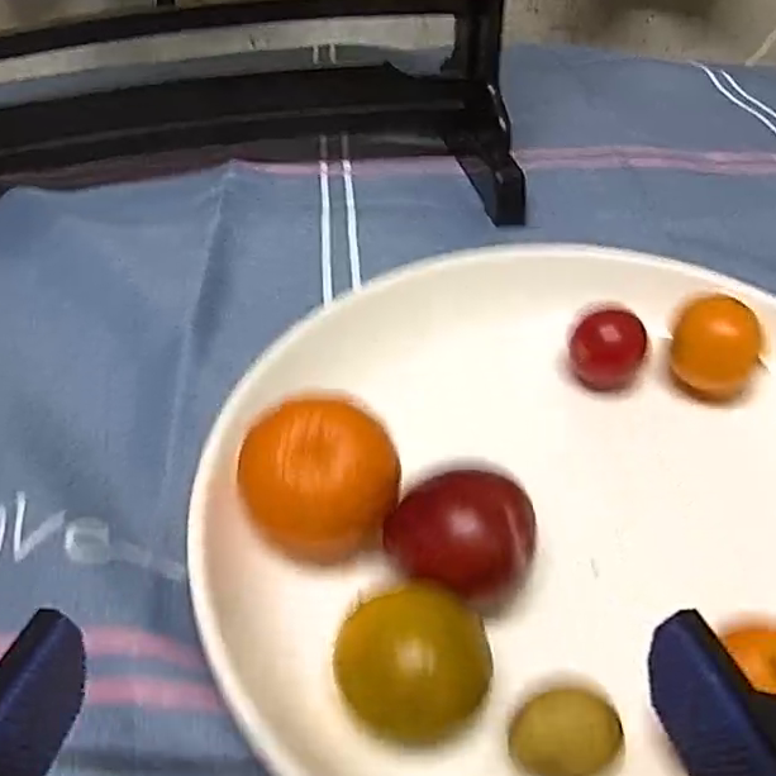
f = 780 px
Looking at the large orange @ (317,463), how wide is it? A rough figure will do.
Just about 4 cm.
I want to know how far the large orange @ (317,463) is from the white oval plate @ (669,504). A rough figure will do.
That's roughly 12 cm.
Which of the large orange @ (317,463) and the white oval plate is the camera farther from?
My answer is the white oval plate.
